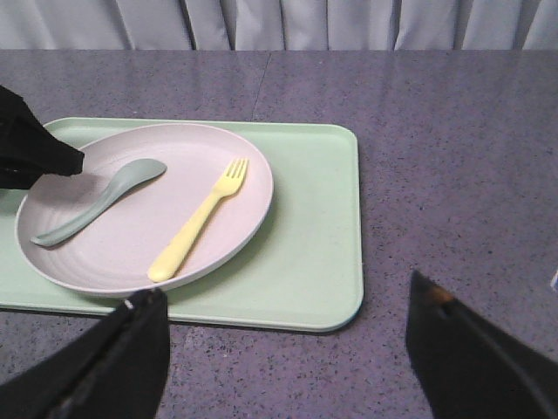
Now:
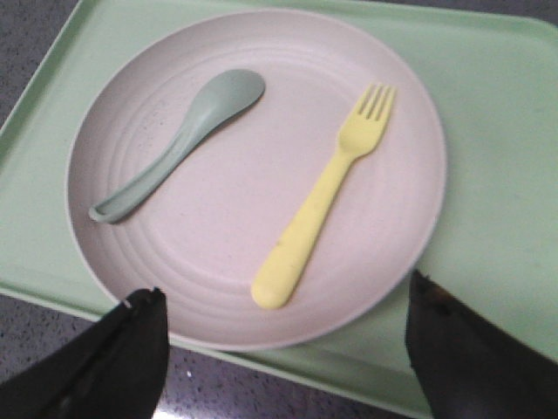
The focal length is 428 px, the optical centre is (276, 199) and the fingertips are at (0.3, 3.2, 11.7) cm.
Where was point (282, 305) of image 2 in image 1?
[169, 278]
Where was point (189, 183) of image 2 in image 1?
[108, 223]
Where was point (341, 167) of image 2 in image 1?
[212, 201]
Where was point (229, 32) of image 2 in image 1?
[143, 139]
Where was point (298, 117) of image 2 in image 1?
[188, 181]
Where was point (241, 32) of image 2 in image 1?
[151, 139]
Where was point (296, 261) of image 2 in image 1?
[180, 252]
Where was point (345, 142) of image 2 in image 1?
[216, 190]
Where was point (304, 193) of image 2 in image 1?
[189, 219]
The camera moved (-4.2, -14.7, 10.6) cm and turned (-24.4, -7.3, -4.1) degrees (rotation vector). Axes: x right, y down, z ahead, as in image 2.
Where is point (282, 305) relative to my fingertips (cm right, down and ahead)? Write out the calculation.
Same point in image 1: (169, 278)
Lens distortion: small
Without the rotation = (169, 278) rotated by (24.4, 7.3, 4.1) degrees = (226, 87)
Disparity in y = 87 − 305 = -218 px
Pixels from centre = 87 − 199 = -112 px
Depth = (focal length × move down − pixels from centre × move ahead) / disparity = (428 × (-14.7) − (-112) × 10.6) / (-218) = (-6291.6 − (-1187.2)) / (-218) = -5104.4 / (-218) = 23.4 cm
Right of the camera = (x − centre x) × depth / focal length = (282 − 276) × 23.4 / 428 = 0.3 cm
Down from the camera = (y − centre y) × depth / focal length = (305 − 199) × 23.4 / 428 = 5.8 cm
Offset = (right, down, depth) − fingertips = (0.3, 5.8, 23.4) − (0.3, 3.2, 11.7) = (0.0, 2.6, 11.7) cm
Would closing now pinch that exact spot? no
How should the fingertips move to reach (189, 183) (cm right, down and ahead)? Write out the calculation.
Same point in image 1: (108, 223)
Lens distortion: small
Without the rotation = (108, 223) rotated by (24.4, 7.3, 4.1) degrees = (164, 25)
Disparity in y = 25 − 183 = -158 px
Pixels from centre = 25 − 199 = -174 px
Depth = (focal length × move down − pixels from centre × move ahead) / disparity = (428 × (-14.7) − (-174) × 10.6) / (-158) = (-6291.6 − (-1844.4)) / (-158) = -4447.2 / (-158) = 28.1 cm
Right of the camera = (x − centre x) × depth / focal length = (189 − 276) × 28.1 / 428 = -5.7 cm
Down from the camera = (y − centre y) × depth / focal length = (183 − 199) × 28.1 / 428 = -1.1 cm
Offset = (right, down, depth) − fingertips = (-5.7, -1.1, 28.1) − (0.3, 3.2, 11.7) = (-6.0, -4.3, 16.4) cm
Would closing now pinch that exact spot? no
